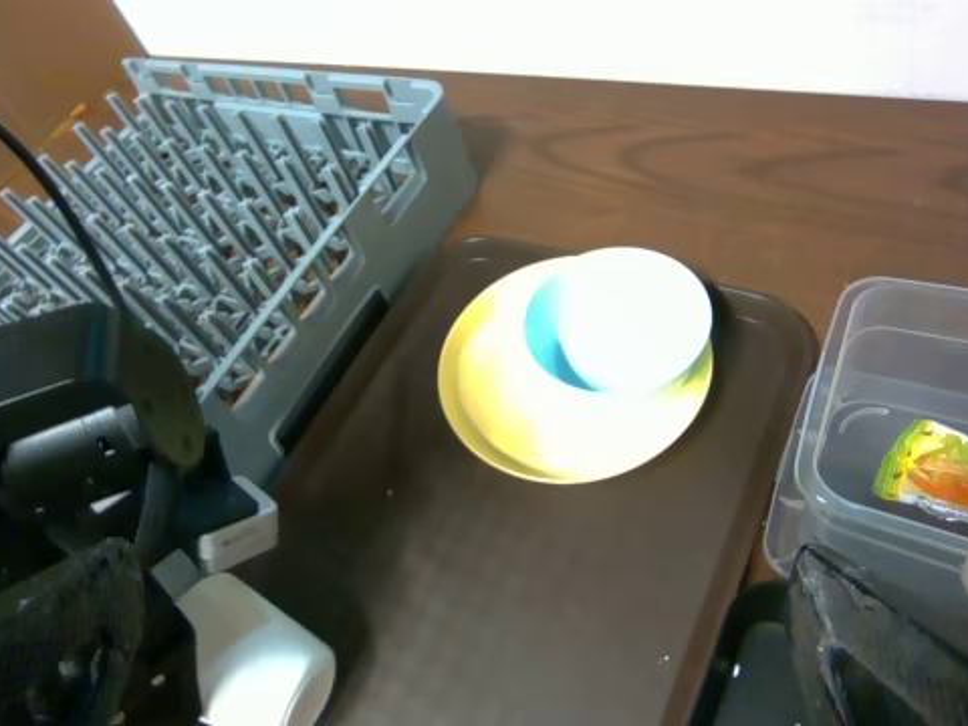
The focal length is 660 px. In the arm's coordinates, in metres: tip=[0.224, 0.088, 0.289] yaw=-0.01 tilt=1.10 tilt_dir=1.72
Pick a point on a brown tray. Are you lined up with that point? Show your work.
Brown tray: at (513, 601)
Where the gripper would land if lowered straight down: below the picture
Error right in the picture ≈ -0.055 m
Error up in the picture ≈ 0.087 m
Picture right, in the arm's axes = (cos(yaw), sin(yaw)) = (cos(-0.01), sin(-0.01)) = (1.000, -0.010)
Picture up, in the arm's axes = (-sin(yaw), cos(yaw)) = (0.010, 1.000)
Move = error right · picture right + error up · picture up = -0.055 · (1.000, -0.010) + 0.087 · (0.010, 1.000) = (-0.054, 0.088) m
New position = tip + move = (0.224, 0.088) + (-0.054, 0.088) = (0.170, 0.176) m
Distance to move = √((-0.054)² + 0.088²) = 0.103 m
Lined up (within 0.02 m)? 0.103 ≥ 0.02, so no
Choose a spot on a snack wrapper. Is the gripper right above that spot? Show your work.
Snack wrapper: at (948, 474)
Where the gripper would land if lowered straight down: below the picture
Error right in the picture ≈ 0.183 m
Error up in the picture ≈ 0.126 m
Picture right, in the arm's axes = (cos(yaw), sin(yaw)) = (cos(-0.01), sin(-0.01)) = (1.000, -0.010)
Picture up, in the arm's axes = (-sin(yaw), cos(yaw)) = (0.010, 1.000)
Move = error right · picture right + error up · picture up = 0.183 · (1.000, -0.010) + 0.126 · (0.010, 1.000) = (0.184, 0.124) m
New position = tip + move = (0.224, 0.088) + (0.184, 0.124) = (0.408, 0.212) m
Distance to move = √(0.184² + 0.124²) = 0.222 m
Lined up (within 0.02 m)? 0.222 ≥ 0.02, so no
